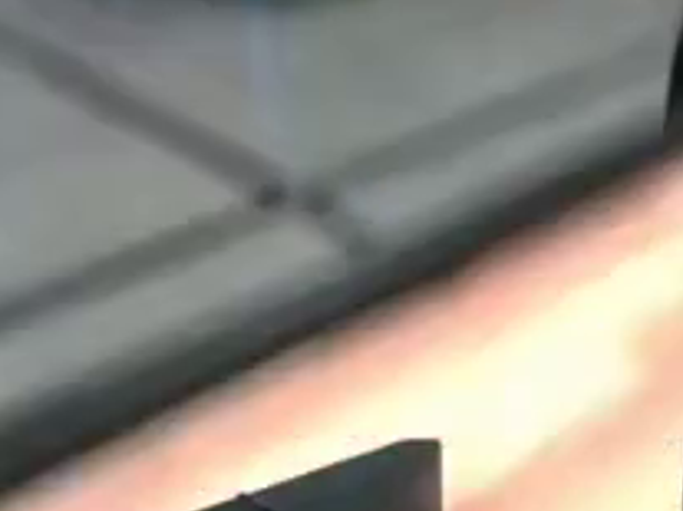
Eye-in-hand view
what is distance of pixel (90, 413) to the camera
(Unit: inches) Approx. 14.3 in.
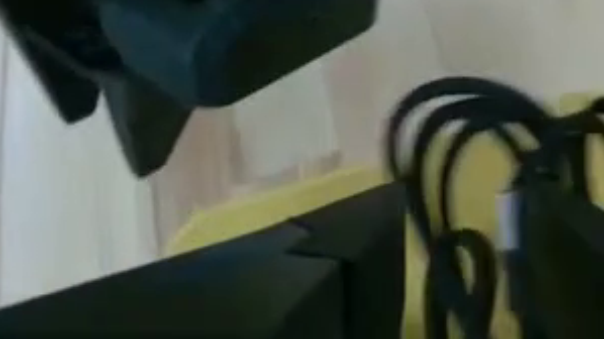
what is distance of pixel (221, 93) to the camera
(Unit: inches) Approx. 4.8 in.
